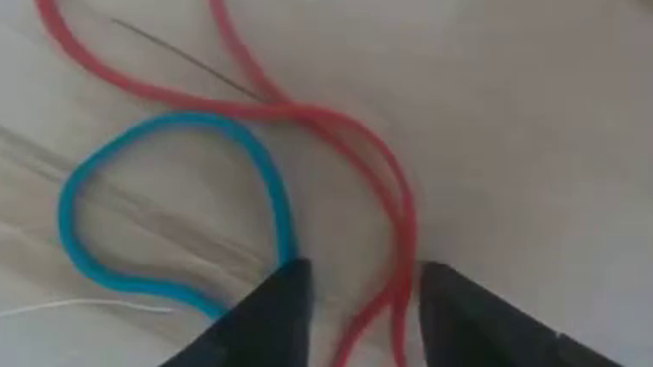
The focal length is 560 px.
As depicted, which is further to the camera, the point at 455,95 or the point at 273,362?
the point at 455,95

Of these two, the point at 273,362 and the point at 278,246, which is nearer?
the point at 273,362

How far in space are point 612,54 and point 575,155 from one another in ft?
0.060

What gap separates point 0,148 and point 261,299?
5.2 cm

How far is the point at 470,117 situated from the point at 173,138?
0.167ft

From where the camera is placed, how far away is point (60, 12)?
88 mm

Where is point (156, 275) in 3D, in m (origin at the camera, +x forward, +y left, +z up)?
(0.100, 0.031, -0.017)

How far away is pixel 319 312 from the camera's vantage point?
4.12 inches

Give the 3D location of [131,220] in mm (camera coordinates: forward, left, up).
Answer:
(97, 34, -6)

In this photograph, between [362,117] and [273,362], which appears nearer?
[273,362]

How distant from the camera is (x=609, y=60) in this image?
0.097 m

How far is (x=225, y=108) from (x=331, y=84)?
0.060ft

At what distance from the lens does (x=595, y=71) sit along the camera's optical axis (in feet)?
0.318

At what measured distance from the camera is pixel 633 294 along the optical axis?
0.358 feet

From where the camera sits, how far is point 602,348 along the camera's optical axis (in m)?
0.112

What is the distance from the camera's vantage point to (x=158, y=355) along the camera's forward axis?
105 mm

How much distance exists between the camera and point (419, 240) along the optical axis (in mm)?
103

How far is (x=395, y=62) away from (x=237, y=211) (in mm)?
37

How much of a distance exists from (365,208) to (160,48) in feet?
0.145

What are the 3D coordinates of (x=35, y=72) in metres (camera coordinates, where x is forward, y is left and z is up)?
(0.090, 0.047, 0.018)

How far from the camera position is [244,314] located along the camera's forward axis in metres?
0.076
